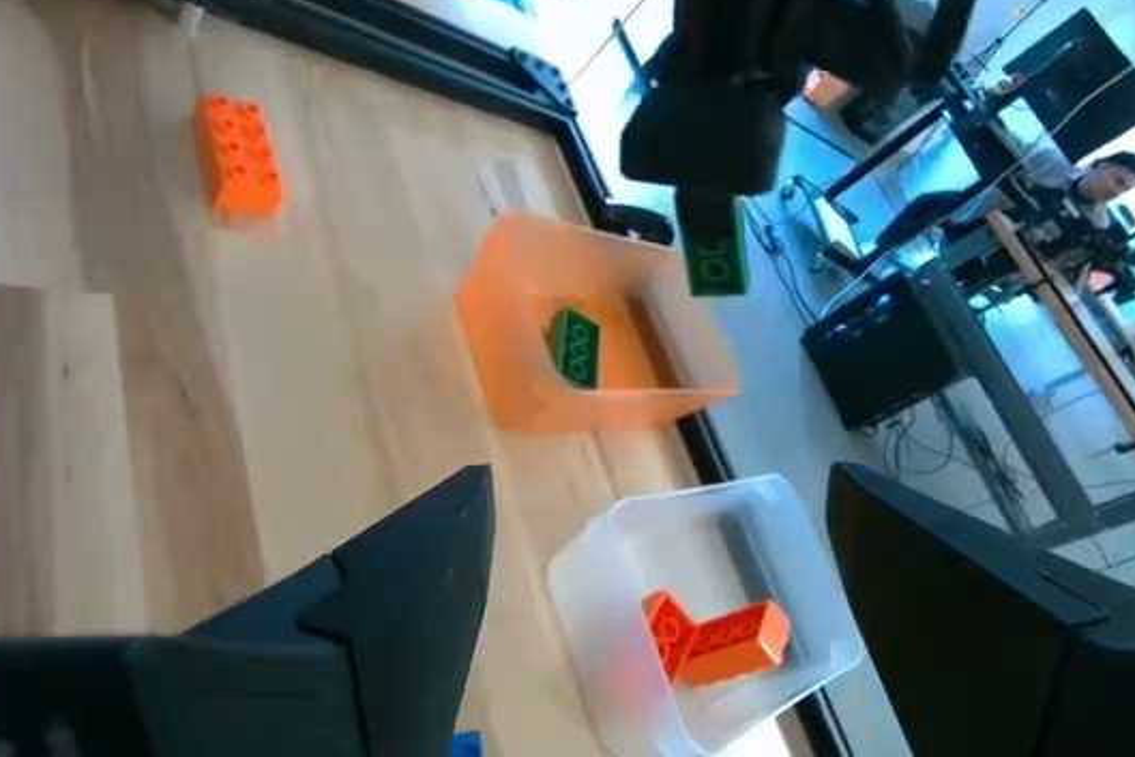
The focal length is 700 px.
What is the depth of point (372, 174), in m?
0.457
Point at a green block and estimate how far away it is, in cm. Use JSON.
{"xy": [573, 337], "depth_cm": 47.8}
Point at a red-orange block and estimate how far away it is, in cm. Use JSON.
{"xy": [745, 637], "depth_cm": 39.4}
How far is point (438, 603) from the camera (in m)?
0.079
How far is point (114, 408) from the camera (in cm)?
28.3
